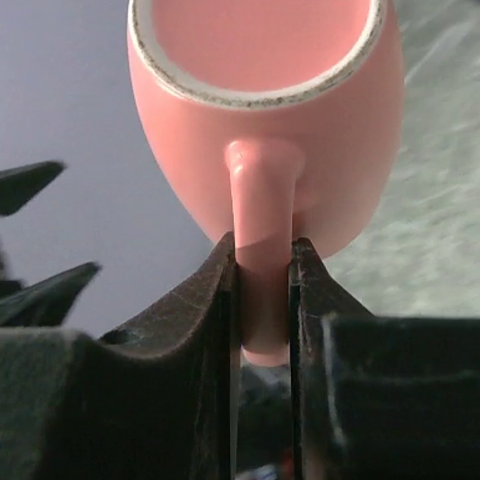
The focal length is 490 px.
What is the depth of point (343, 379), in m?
0.03
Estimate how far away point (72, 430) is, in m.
0.03
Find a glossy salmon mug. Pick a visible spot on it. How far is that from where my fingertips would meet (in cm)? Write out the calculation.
Where the fingertips would meet: pixel (281, 242), depth ≈ 14.9 cm
Glossy salmon mug: pixel (264, 40), depth ≈ 10.4 cm
Ahead = object depth − fingertip depth = 10.4 − 14.9 = -4.5 cm
Right of the fingertips ≈ -0.3 cm
Down from the fingertips ≈ -4.8 cm
Distance = √(ahead² + right² + down²) = √((-4.5)² + (-0.3)² + (-4.8)²) = 6.6 cm
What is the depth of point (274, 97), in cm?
9.9
